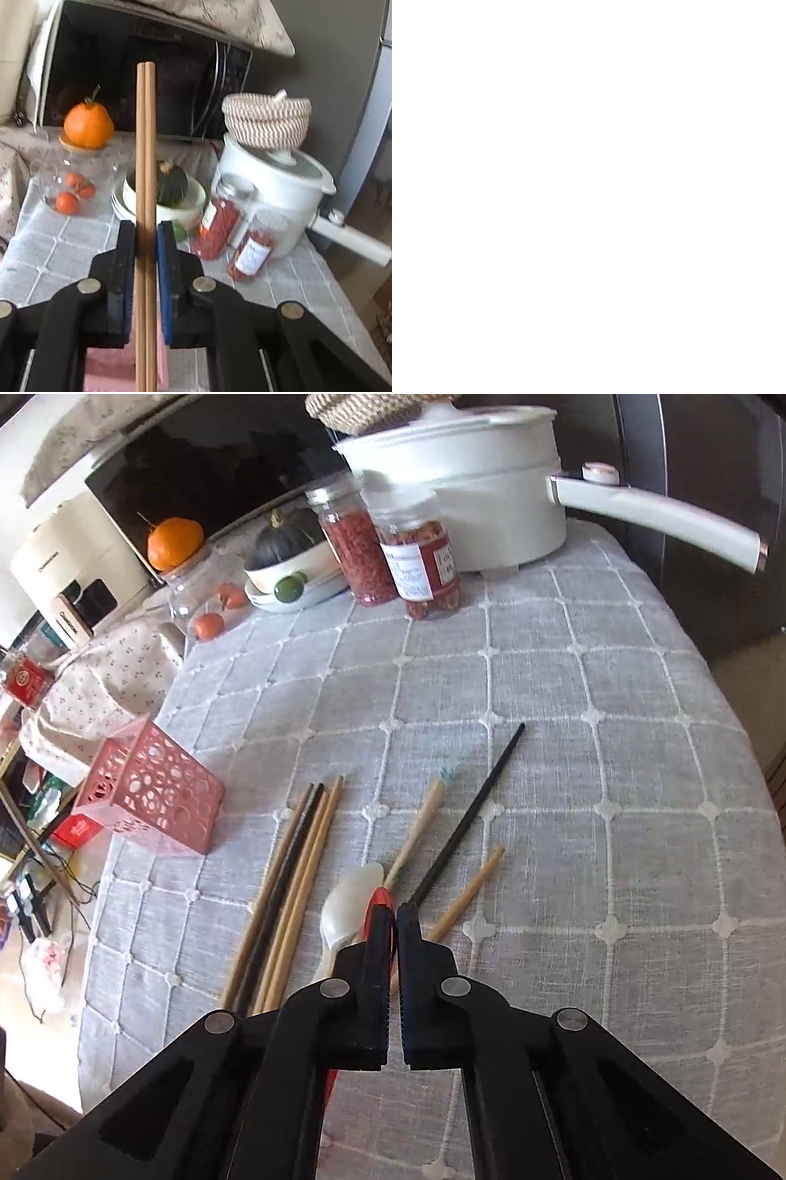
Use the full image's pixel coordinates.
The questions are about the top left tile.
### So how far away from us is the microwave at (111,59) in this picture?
0.46 meters

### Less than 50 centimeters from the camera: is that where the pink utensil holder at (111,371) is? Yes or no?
yes

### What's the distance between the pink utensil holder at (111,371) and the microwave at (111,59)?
0.49 meters

